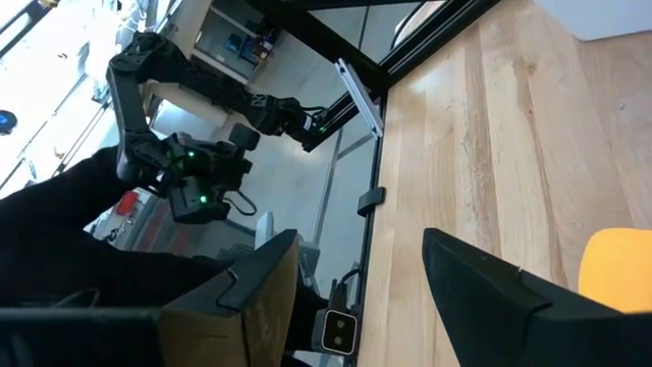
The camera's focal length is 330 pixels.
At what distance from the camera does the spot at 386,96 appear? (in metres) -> 0.606 m
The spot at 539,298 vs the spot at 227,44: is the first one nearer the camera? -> yes
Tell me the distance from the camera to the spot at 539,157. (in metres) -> 0.300 m
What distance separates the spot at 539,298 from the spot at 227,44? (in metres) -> 5.688 m
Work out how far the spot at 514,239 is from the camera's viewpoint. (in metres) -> 0.287 m
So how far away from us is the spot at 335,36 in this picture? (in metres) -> 0.550 m
